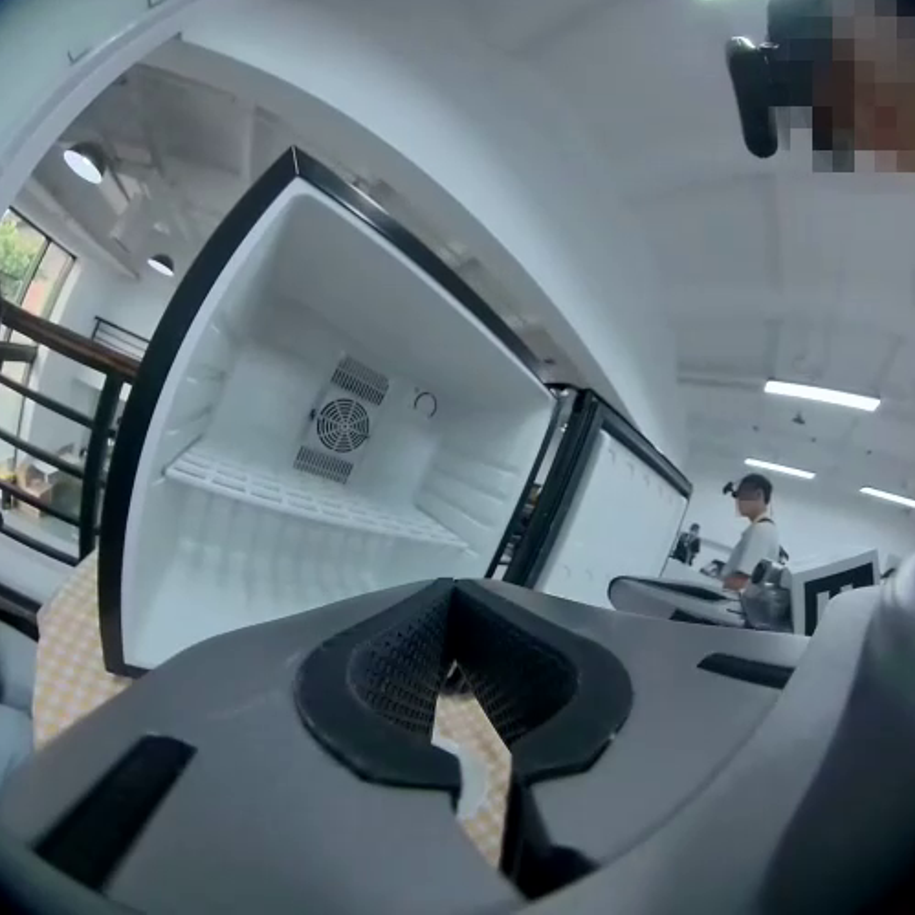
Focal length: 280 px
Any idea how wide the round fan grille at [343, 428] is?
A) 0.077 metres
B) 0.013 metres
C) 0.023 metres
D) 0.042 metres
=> A
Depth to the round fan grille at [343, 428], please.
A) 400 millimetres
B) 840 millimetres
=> A
